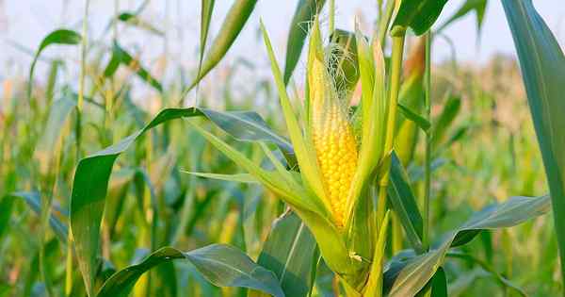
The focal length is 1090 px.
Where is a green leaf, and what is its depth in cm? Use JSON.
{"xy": [297, 130], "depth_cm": 99.3}
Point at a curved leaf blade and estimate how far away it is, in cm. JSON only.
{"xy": [405, 204], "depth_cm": 119.7}
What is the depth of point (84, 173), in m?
1.13
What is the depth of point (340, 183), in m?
1.01
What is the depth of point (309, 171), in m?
0.99
